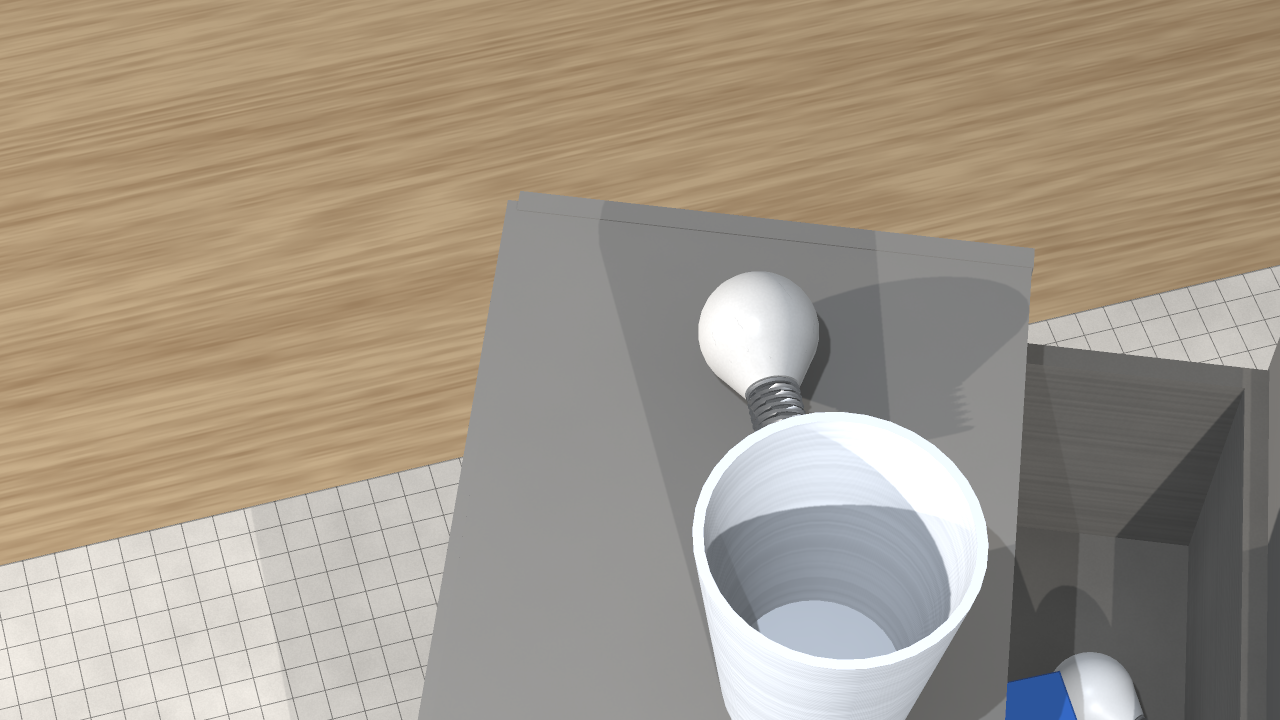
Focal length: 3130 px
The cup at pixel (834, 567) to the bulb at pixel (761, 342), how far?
The distance of the cup at pixel (834, 567) from the bulb at pixel (761, 342) is about 0.08 m.

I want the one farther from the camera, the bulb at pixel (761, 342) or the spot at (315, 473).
Of the pair the bulb at pixel (761, 342) and the spot at (315, 473), the one farther out is the spot at (315, 473).

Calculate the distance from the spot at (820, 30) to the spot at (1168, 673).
A straight line from the spot at (820, 30) to the spot at (1168, 673) would be 1.66 m long.

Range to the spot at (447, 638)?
The estimated depth of the spot at (447, 638) from the camera is 0.93 m.

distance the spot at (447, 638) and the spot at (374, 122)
The distance from the spot at (447, 638) to the spot at (374, 122) is 1.73 m.

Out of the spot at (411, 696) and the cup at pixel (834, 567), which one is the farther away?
Of the spot at (411, 696) and the cup at pixel (834, 567), the more distant from the viewpoint is the spot at (411, 696).

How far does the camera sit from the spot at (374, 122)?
The spot at (374, 122) is at a depth of 2.63 m.

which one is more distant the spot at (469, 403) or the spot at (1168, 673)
When the spot at (469, 403) and the spot at (1168, 673) are compared by camera distance, the farther is the spot at (469, 403).

